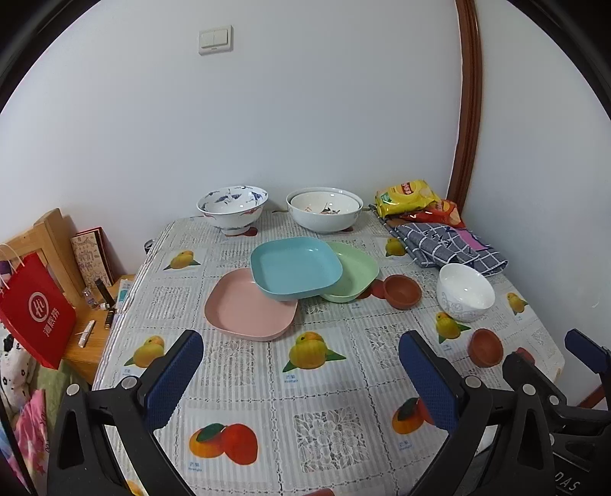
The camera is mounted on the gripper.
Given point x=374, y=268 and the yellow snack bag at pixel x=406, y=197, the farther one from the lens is the yellow snack bag at pixel x=406, y=197.
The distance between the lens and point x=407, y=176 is 68 cm.
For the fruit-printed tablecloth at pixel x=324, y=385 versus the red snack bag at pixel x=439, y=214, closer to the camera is the fruit-printed tablecloth.
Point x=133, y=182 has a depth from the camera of 54 cm.
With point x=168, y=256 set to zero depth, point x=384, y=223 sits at 14 cm.
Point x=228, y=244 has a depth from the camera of 52 cm.
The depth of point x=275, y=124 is 54 cm.
